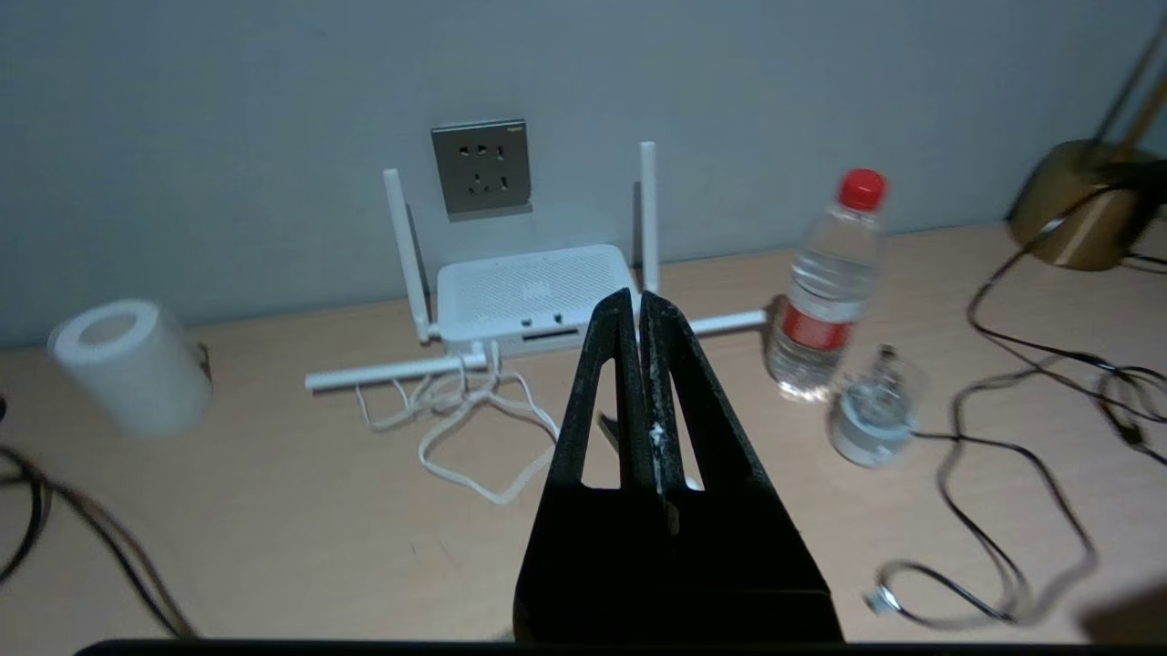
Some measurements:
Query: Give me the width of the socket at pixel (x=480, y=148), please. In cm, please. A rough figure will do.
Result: That'd be about 9 cm.
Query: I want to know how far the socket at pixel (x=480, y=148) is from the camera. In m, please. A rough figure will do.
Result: Roughly 0.57 m.
